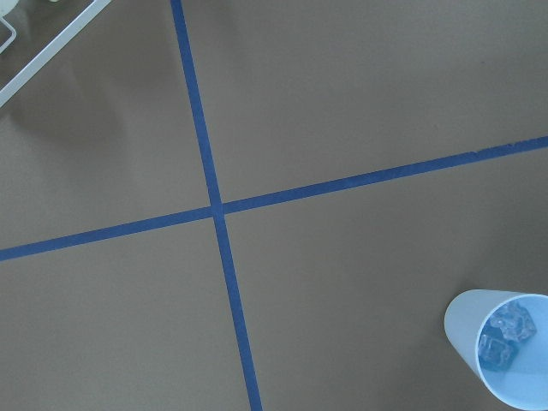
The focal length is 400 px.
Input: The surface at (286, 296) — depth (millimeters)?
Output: around 352 millimeters
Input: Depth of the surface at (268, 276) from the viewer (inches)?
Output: around 13.9 inches
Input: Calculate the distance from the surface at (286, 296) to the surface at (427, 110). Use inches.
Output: around 8.2 inches
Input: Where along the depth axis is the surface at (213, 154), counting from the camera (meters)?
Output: around 0.358 meters
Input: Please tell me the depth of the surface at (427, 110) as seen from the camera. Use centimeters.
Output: around 35.3 centimeters
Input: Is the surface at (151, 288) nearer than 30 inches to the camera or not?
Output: yep
